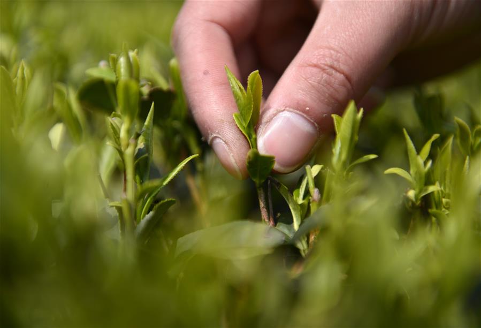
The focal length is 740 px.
Please identify which of the green leaf located at (232, 240) and pixel (123, 282) is nearest the camera.
For the green leaf located at (232, 240) versus pixel (123, 282), closer to the camera is pixel (123, 282).
Please identify which of the plant stem located at (264, 206) and pixel (375, 252) is nearest the camera.
For the plant stem located at (264, 206) versus pixel (375, 252), closer to the camera is pixel (375, 252).
Please identify which of the pair of tea leaves located at (250, 122) and pixel (326, 45) is nearest the camera.
For the pair of tea leaves located at (250, 122) versus pixel (326, 45), closer to the camera is the pair of tea leaves located at (250, 122).
Give me the depth of pixel (288, 160). [cm]
The range from the camera to pixel (288, 160) is 21.1cm.
Distance of the plant stem located at (264, 206) relative to the pair of tea leaves located at (250, 122), in cm?
distance from the pair of tea leaves located at (250, 122) to the plant stem located at (264, 206) is roughly 2.2cm
